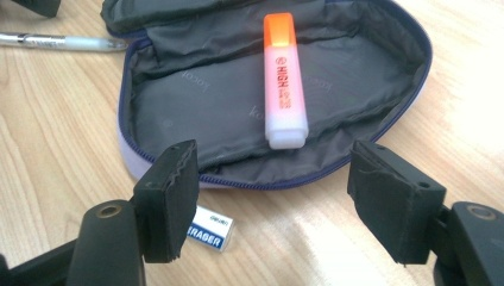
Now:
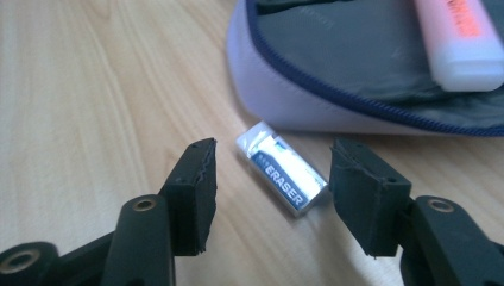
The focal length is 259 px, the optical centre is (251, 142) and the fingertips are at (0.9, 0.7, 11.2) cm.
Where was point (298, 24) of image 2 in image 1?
[180, 88]
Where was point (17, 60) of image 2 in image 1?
out of view
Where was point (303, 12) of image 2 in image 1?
[184, 76]
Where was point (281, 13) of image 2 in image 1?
[164, 78]
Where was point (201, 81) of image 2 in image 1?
[98, 146]
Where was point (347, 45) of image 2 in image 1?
[217, 106]
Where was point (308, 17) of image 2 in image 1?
[188, 80]
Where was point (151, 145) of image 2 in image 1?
[52, 211]
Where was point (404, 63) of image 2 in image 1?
[258, 120]
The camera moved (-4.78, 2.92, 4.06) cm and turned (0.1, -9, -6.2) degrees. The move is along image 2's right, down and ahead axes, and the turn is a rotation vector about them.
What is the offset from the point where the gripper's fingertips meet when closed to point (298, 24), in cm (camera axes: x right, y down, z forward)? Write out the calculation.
In image 1: (180, 88)
Lens distortion: small
Corrected for the turn = (180, 88) rotated by (-0.1, 9, 6.2) degrees = (228, 85)
Parallax in x = 228 − 298 = -70 px
Pixels from centre = 228 − 251 = -23 px
Depth = (focal length × move right − pixels from centre × move ahead) / parallax = (259 × (-4.78) − (-23) × 4.06) / (-70) = (-1238.02 − (-93.38)) / (-70) = -1144.64 / (-70) = 16.4 cm
Right of the camera = (x − centre x) × depth / focal length = (298 − 251) × 16.4 / 259 = 3.0 cm
Down from the camera = (y − centre y) × depth / focal length = (24 − 142) × 16.4 / 259 = -7.5 cm
From the fingertips = (right, down, depth) − fingertips = (3.0, -7.5, 16.4) − (0.9, 0.7, 11.2) = (2.1, -8.2, 5.2) cm
Between the fingers? no
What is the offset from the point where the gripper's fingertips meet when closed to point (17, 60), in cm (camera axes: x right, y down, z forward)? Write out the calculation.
In image 1: out of view, so can't triangulate
Depth ≈ 18.3 cm
Right of the camera ≈ -16.7 cm
Down from the camera ≈ -5.9 cm
From the fingertips = (right, down, depth) − fingertips = (-16.7, -5.9, 18.3) − (0.9, 0.7, 11.2) = (-17.6, -6.6, 7.1) cm
Between the fingers? no
